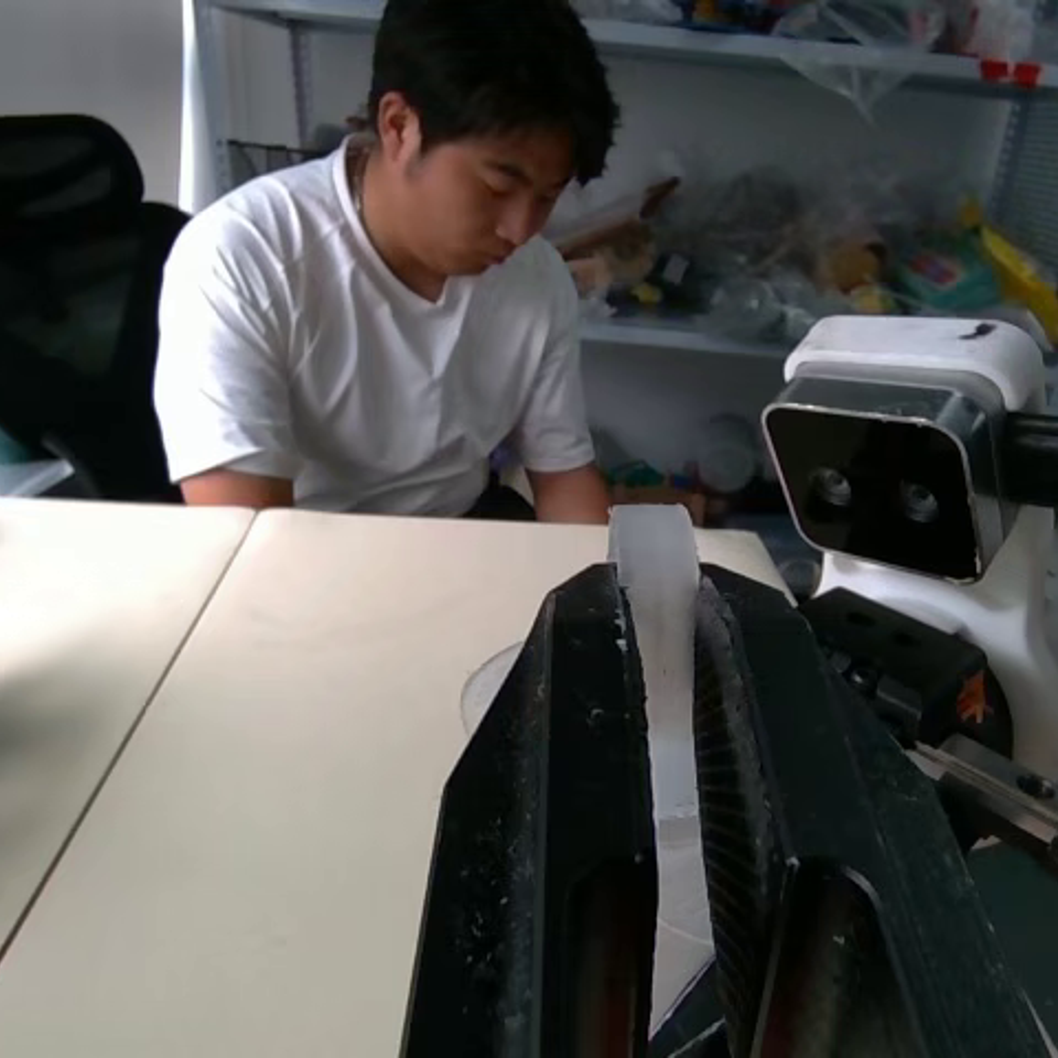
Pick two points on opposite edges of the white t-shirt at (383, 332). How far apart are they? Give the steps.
Actual size ≈ 44.1 cm
Edge pixels: (161, 324), (576, 339)
Size in the image = √((576 - 161)² + (339 - 324)²) = 415 px
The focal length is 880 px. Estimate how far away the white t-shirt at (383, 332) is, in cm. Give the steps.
Depth = focal length · actual size / size in the image = 880 · 44.1 / 415 = 93.5 cm
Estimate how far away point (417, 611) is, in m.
0.548
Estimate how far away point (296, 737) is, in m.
0.430
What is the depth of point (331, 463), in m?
0.912
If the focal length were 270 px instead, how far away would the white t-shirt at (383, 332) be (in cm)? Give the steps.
Depth = focal length · actual size / size in the image = 270 · 44.1 / 415 = 28.7 cm
